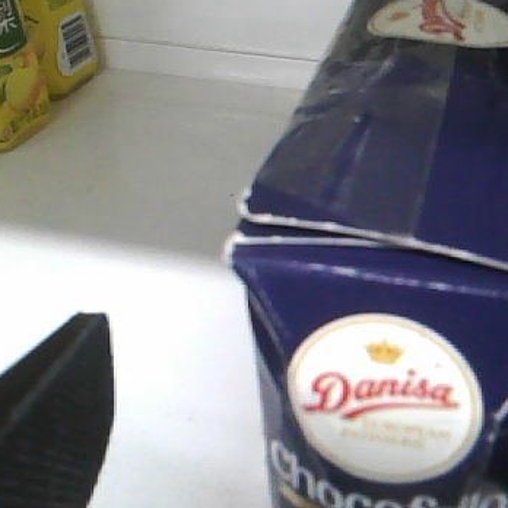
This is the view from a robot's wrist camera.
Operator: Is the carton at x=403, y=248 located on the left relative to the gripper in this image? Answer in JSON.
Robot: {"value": false}
